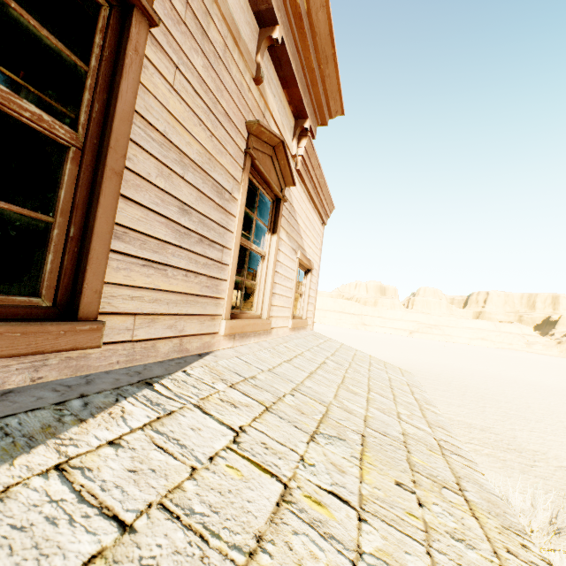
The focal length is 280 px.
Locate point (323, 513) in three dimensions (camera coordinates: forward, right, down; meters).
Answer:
(1.13, 0.16, 0.92)

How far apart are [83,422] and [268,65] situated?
370cm

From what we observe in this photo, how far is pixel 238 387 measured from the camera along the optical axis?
6.59 feet

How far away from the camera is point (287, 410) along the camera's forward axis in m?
1.95

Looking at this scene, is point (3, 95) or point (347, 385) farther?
point (347, 385)

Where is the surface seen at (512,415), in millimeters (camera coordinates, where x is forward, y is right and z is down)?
(15961, 12943, 7457)

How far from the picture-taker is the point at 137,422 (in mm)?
1235

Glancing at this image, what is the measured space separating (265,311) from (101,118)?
2.72m

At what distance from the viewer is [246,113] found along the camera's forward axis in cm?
280

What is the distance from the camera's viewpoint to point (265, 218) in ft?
12.7

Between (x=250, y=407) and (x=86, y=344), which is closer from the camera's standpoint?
(x=86, y=344)

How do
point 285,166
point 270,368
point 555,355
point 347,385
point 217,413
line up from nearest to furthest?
1. point 217,413
2. point 270,368
3. point 347,385
4. point 285,166
5. point 555,355

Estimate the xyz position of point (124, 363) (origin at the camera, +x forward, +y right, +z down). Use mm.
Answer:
(1666, -935, 471)

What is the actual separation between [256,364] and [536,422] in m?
19.8

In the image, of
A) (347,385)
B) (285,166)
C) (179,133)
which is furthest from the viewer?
(285,166)

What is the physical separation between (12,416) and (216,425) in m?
0.80

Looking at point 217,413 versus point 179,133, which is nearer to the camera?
point 217,413

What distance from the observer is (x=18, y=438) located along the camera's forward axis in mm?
932

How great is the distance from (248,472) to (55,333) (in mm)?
1028

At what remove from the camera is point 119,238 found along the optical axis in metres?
1.56

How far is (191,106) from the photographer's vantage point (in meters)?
2.03

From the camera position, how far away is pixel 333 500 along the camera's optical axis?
48.3 inches

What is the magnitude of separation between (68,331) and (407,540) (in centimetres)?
171
